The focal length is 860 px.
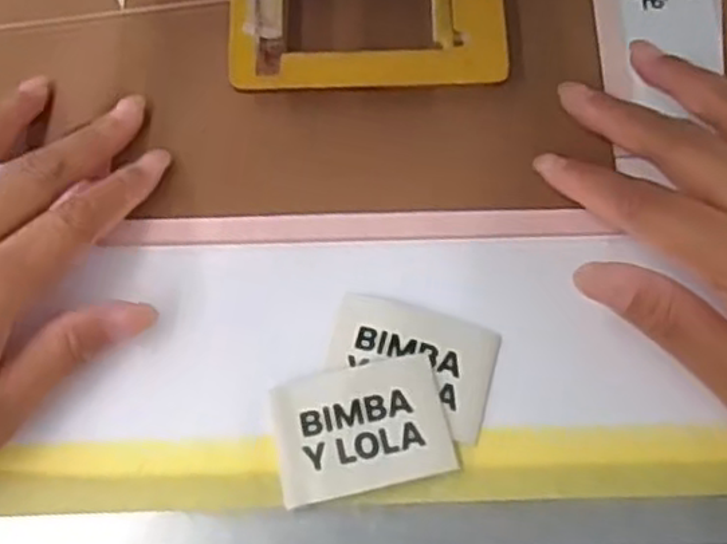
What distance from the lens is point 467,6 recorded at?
333 millimetres

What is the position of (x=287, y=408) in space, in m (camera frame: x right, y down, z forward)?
(-0.026, 0.046, 0.292)

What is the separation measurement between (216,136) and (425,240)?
9.1 cm

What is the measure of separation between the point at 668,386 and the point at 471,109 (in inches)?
4.93

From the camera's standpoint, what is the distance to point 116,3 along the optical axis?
1.159 ft

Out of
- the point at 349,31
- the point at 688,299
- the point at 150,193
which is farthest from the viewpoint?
the point at 349,31

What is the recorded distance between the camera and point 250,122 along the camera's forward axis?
1.101ft

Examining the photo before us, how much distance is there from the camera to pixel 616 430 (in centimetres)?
29.5

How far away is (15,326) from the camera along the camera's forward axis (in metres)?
0.280

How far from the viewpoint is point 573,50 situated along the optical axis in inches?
13.71

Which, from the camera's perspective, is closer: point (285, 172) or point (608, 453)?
point (608, 453)

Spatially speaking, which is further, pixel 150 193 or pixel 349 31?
pixel 349 31

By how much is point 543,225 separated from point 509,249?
0.63 inches

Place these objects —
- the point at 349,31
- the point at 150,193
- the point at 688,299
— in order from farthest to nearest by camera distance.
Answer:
the point at 349,31
the point at 150,193
the point at 688,299

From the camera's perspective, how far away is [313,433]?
11.37 inches

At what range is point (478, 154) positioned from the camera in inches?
13.00

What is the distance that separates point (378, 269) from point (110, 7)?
0.160 m

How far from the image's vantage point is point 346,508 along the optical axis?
0.285 meters

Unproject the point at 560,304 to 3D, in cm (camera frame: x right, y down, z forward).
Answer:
(7.0, 1.2, 31.1)

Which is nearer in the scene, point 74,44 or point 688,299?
point 688,299

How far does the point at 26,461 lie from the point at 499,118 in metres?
0.211

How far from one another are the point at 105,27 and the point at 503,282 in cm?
19.1

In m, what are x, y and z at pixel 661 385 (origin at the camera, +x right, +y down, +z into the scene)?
(0.102, 0.039, 0.298)
